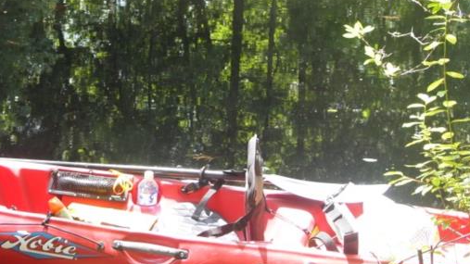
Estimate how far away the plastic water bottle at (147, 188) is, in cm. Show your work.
Opposite edges: (147, 170), (147, 206)
Actual span ≈ 21.3 cm
Span in the image = 206 - 170 = 36 px
Focal length ≈ 870 px
Depth = focal length × actual span / span in the image = 870 × 21.3 / 36 = 514.8 cm
